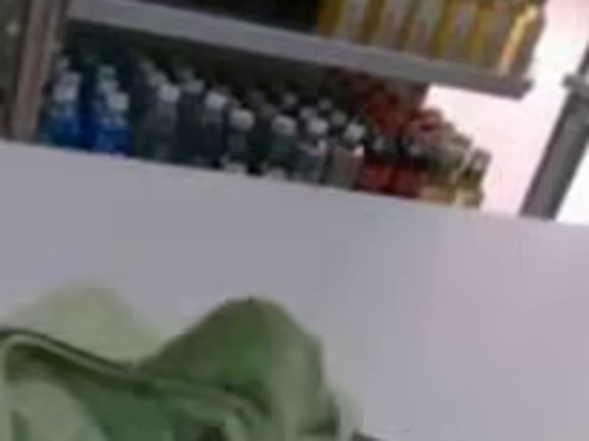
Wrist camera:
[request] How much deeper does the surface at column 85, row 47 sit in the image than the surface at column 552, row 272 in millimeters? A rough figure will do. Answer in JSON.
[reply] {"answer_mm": 868}
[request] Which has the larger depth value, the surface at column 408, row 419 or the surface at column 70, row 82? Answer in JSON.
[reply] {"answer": "surface at column 70, row 82"}
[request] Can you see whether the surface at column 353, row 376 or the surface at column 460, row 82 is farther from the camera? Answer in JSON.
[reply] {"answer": "surface at column 460, row 82"}
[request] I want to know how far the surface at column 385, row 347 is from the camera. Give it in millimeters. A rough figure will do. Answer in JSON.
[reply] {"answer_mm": 518}
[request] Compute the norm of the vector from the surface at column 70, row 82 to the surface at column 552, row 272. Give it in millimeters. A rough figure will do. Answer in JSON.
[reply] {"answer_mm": 939}
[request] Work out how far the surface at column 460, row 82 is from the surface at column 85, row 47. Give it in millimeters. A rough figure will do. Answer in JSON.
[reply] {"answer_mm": 647}
